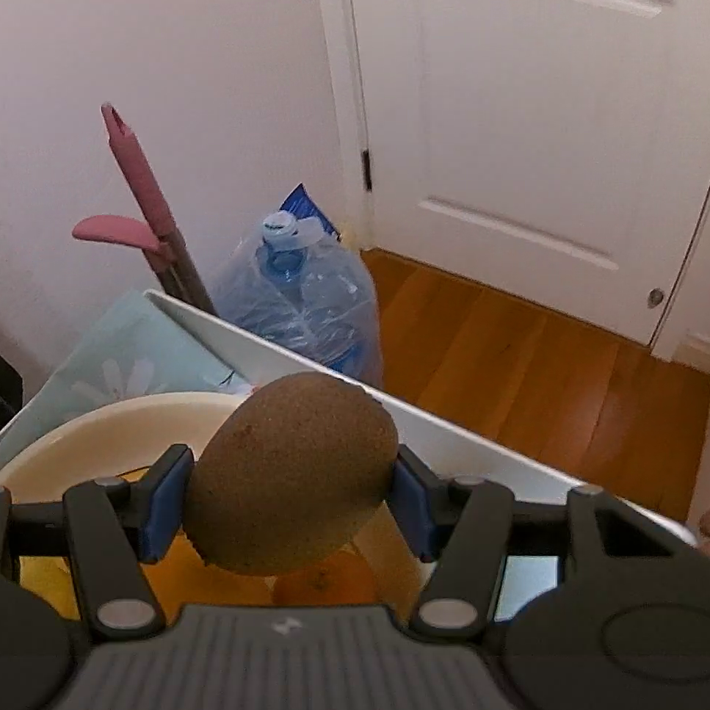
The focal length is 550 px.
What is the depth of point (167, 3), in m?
0.717
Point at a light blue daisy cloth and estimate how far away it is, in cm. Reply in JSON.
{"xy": [133, 353], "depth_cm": 24.8}
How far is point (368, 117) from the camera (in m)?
1.154
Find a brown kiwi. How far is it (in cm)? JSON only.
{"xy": [296, 472], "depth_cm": 11.8}
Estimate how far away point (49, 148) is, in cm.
66.6
